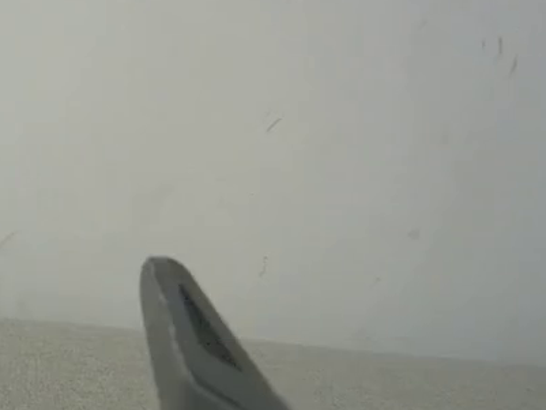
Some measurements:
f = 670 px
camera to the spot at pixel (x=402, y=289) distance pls 26.9 inches
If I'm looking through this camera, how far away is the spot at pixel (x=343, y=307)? 26.5 inches
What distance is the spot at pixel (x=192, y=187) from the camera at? 22.5 inches
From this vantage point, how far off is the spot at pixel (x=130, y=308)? 23.6 inches
